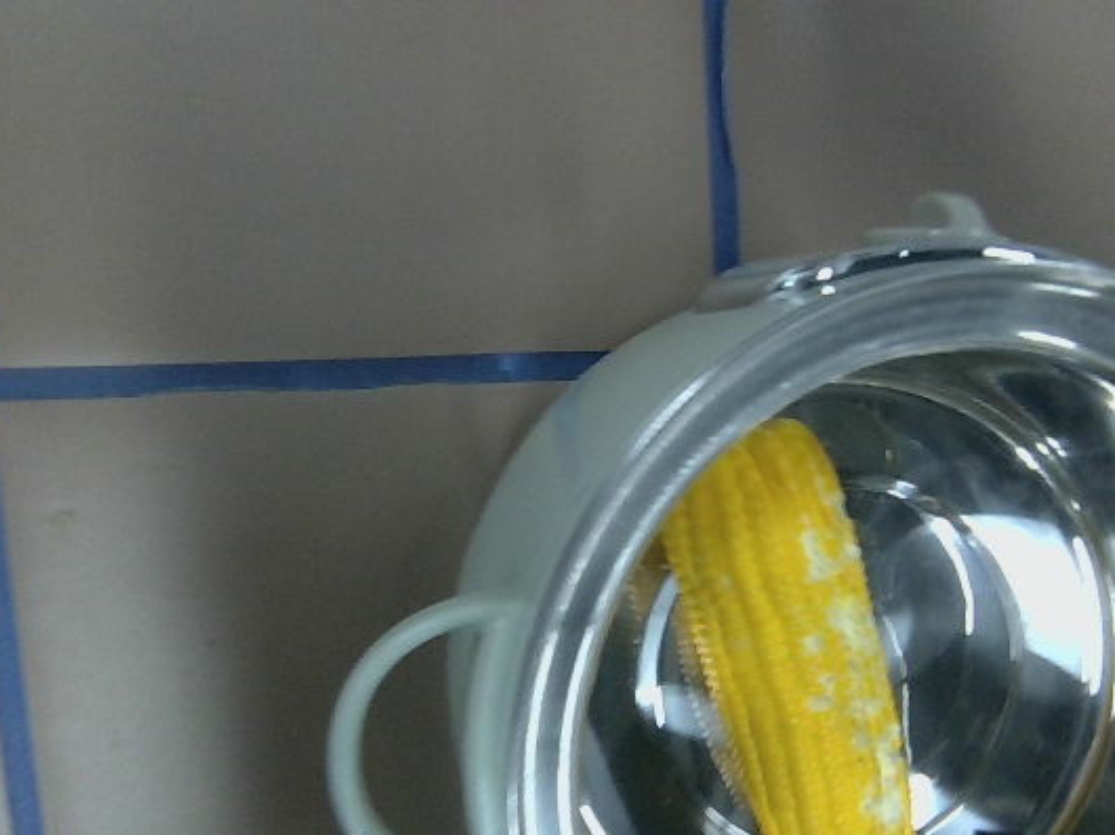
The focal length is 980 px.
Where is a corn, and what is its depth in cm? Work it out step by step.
Position in the image: (758, 537)
Opposite edges: (729, 736), (889, 690)
Size in the image = sqrt((889 - 729)^2 + (736 - 690)^2) = 166 px
Physical size ≈ 4.8 cm
Depth = focal length * physical size / size in the image = 980 * 4.8 / 166 = 28.3 cm
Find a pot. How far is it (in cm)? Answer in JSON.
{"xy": [1034, 421], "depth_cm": 31.5}
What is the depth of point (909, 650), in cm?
34.0
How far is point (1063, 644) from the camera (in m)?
0.342
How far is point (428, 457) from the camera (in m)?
0.340
